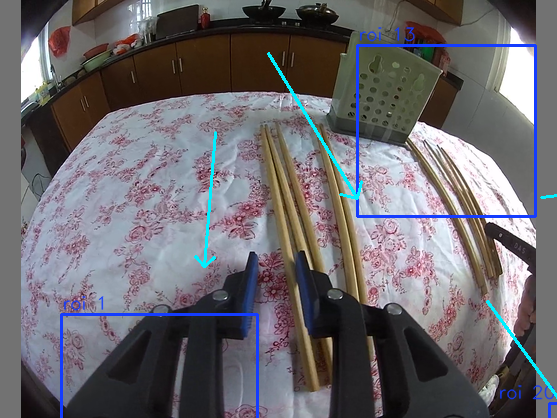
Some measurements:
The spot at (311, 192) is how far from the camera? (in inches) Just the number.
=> 6.9
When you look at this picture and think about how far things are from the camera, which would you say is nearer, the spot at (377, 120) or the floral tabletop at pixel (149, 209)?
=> floral tabletop at pixel (149, 209)
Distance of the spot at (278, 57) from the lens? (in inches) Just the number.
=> 39.9
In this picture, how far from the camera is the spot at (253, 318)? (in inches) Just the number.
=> 4.3
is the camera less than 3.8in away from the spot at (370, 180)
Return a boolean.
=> false
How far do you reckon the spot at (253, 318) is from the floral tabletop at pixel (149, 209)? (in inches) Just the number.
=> 5.0
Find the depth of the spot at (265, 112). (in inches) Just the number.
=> 10.5
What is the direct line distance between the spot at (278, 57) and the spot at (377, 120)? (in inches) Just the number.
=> 46.3
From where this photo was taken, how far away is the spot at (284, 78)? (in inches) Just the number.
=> 44.9
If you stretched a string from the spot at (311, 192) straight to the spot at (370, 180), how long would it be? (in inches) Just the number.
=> 2.9
